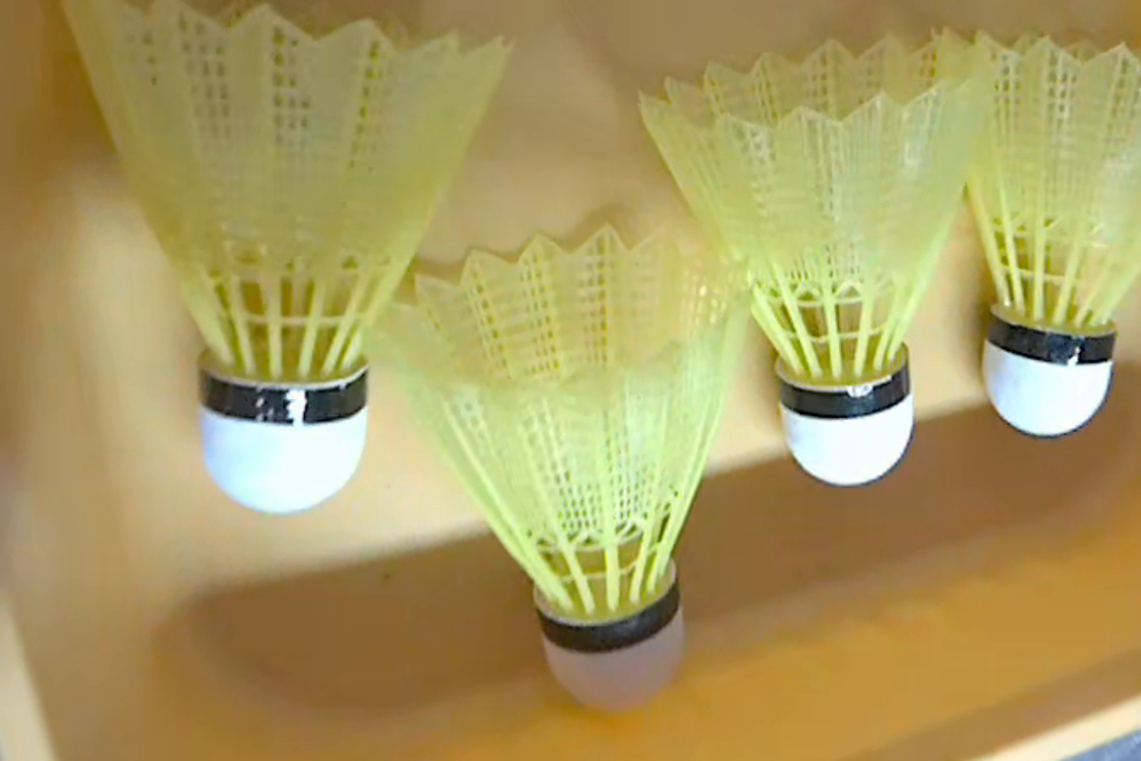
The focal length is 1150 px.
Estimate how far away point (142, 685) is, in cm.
18.0
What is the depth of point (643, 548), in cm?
19.8
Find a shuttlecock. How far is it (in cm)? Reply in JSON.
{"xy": [285, 133], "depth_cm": 16.1}
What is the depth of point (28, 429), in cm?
15.4
